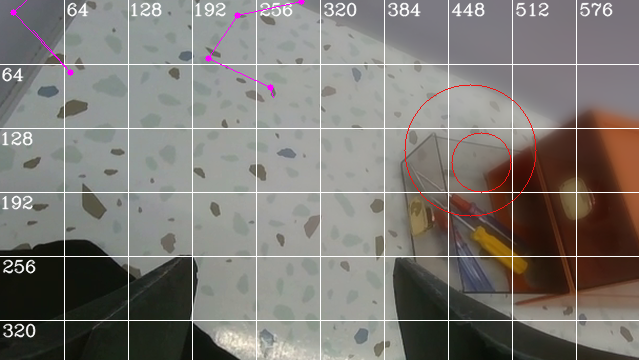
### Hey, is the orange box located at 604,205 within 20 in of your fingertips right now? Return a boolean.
true

